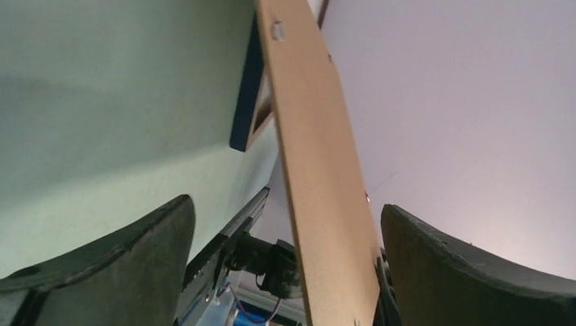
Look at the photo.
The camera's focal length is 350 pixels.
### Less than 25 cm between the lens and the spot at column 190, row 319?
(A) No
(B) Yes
A

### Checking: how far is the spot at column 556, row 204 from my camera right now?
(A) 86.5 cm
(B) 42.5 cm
A

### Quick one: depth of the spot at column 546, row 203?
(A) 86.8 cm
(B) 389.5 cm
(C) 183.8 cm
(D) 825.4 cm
A

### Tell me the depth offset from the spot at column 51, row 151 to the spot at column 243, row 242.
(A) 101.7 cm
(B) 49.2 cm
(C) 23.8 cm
B

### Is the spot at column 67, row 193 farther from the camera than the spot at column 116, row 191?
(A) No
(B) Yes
A

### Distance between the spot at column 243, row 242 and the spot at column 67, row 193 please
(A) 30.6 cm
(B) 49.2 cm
B

